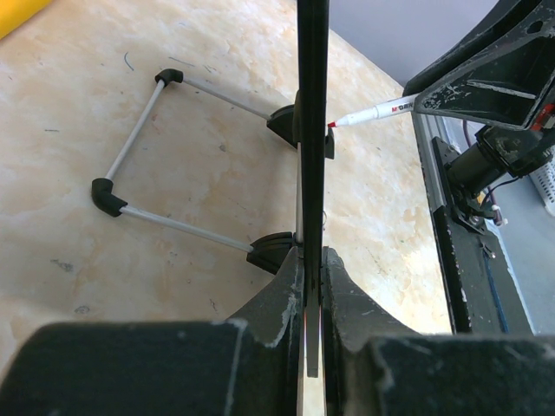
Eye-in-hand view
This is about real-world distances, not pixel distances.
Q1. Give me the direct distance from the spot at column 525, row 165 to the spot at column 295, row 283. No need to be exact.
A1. ~476 mm

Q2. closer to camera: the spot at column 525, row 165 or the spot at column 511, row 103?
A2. the spot at column 511, row 103

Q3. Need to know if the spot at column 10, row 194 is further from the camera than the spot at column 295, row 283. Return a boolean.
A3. true

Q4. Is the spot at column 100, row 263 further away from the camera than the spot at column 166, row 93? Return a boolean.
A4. false

